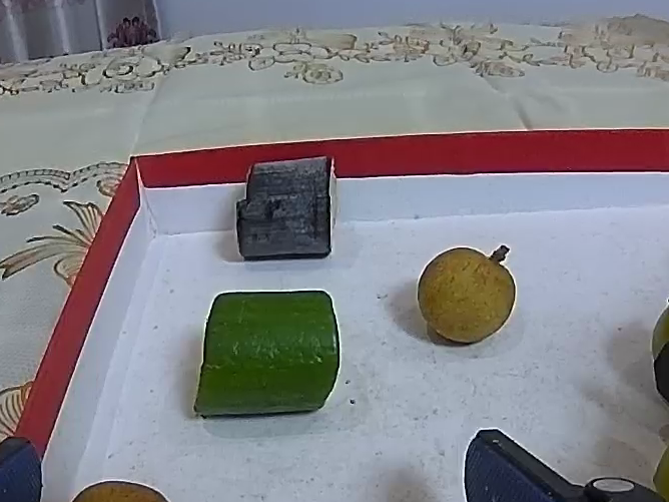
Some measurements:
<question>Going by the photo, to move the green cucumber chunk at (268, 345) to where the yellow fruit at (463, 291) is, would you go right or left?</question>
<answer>right</answer>
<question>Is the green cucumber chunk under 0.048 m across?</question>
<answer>yes</answer>
